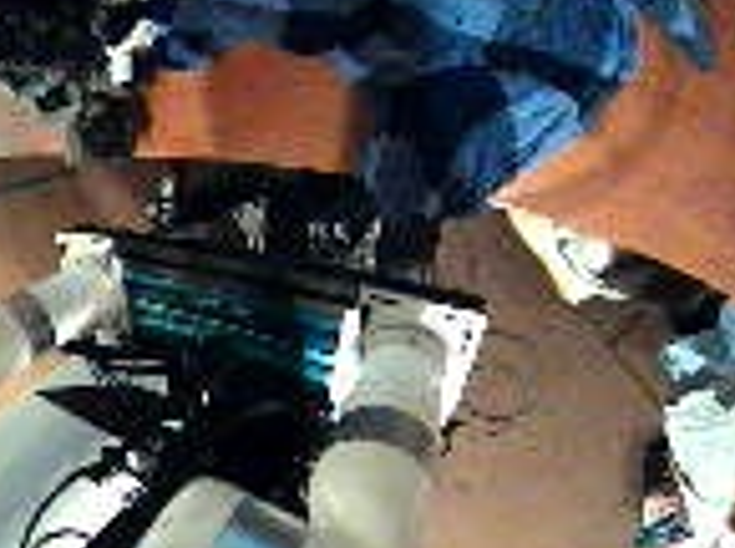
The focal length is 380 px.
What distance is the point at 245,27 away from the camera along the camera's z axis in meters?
0.274

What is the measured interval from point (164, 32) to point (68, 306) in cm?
35.9

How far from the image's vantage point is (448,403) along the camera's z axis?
423 mm

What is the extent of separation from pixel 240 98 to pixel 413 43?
5.90 inches

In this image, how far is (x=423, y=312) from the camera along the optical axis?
1.319ft

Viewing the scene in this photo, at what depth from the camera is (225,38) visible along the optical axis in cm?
28.9

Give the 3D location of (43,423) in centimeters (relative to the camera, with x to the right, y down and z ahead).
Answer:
(-79.1, 38.0, 67.4)

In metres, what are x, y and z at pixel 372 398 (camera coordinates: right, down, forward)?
(0.008, 0.101, 0.318)

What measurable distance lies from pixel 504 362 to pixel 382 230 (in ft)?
2.052

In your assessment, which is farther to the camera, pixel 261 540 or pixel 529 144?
pixel 529 144

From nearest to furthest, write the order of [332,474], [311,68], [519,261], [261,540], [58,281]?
[261,540] → [332,474] → [311,68] → [58,281] → [519,261]

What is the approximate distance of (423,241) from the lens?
0.777 metres

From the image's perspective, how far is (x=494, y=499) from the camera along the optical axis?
1.331 m

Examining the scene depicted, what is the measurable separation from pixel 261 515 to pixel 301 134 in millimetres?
286

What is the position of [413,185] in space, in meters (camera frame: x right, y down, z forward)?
(0.037, -0.068, 0.312)

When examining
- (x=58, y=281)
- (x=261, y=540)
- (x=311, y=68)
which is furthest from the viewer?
(x=58, y=281)

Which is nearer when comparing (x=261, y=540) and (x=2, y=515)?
(x=261, y=540)

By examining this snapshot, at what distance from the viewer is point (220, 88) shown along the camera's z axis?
311 millimetres

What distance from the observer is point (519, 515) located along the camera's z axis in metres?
1.328

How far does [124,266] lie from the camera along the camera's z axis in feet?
1.509

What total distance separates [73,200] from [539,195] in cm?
160.5

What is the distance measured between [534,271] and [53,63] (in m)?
1.089

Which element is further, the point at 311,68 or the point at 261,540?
the point at 311,68
